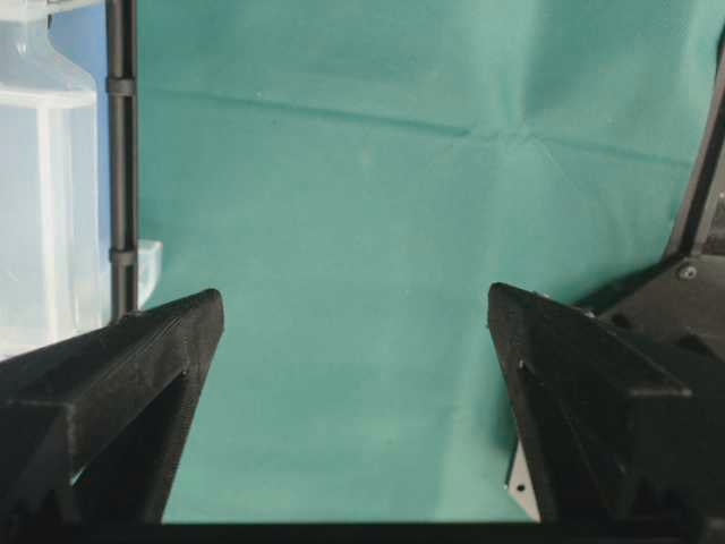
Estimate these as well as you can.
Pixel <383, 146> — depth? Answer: Roughly 350 mm
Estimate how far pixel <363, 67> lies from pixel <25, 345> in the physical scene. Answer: Roughly 199 mm
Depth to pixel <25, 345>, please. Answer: Roughly 204 mm
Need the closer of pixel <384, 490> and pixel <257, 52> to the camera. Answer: Pixel <257, 52>
